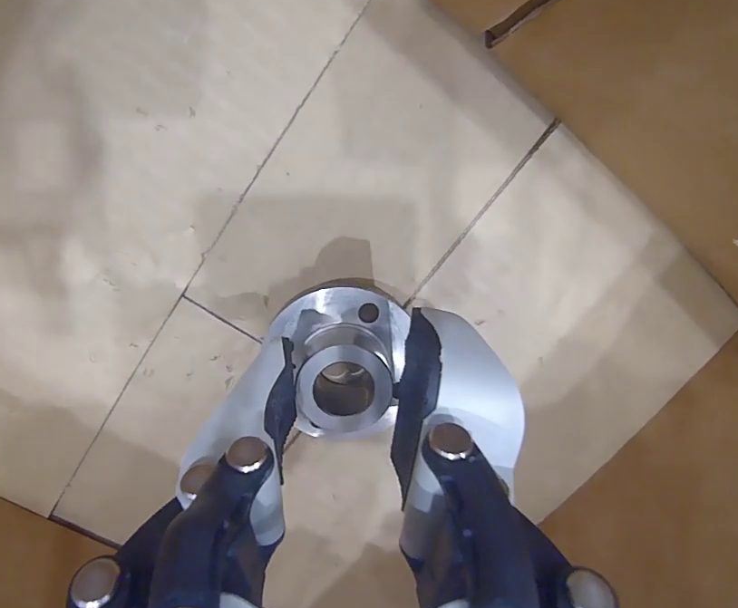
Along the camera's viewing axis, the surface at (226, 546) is 7 cm out.
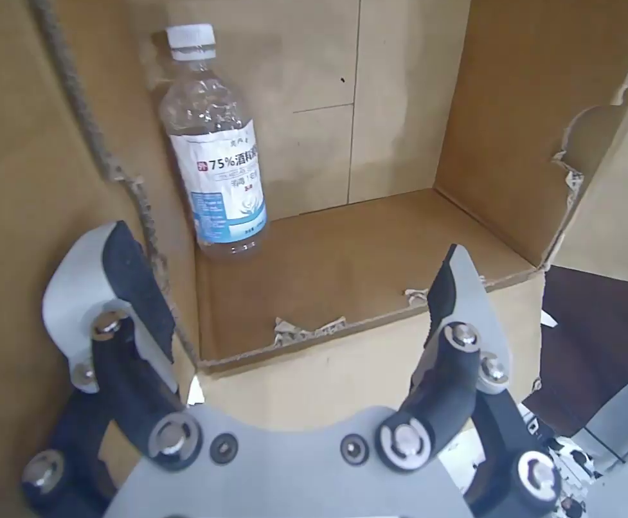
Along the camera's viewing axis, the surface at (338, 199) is 33 cm out.
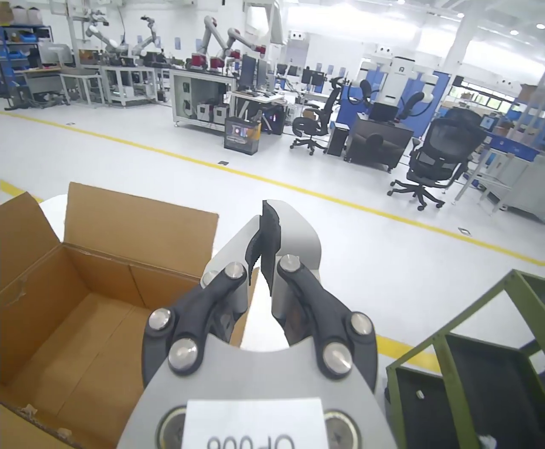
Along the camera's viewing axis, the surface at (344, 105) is 351 cm out.
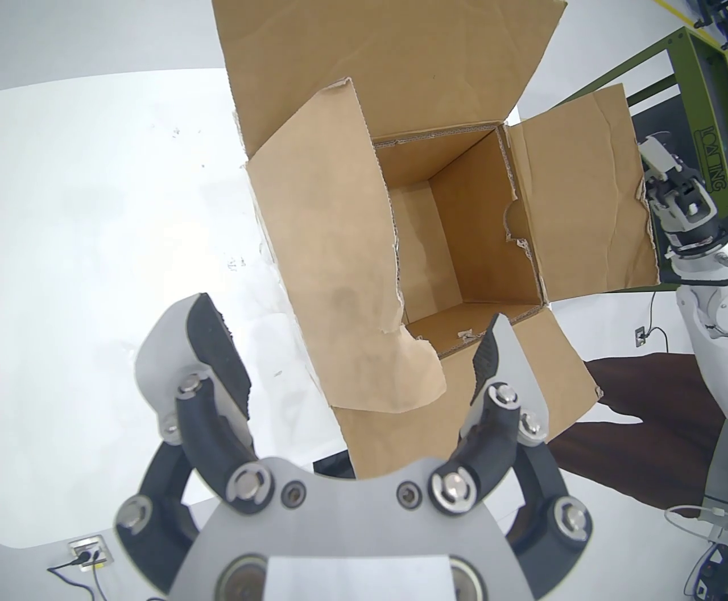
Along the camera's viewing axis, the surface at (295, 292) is 24 cm out.
